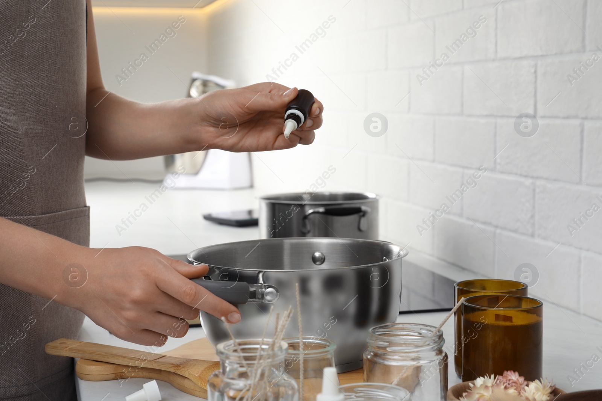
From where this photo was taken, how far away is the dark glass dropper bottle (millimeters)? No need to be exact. 973mm.
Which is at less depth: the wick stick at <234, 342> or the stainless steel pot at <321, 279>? The wick stick.
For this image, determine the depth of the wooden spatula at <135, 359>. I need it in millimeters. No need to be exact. 878mm.
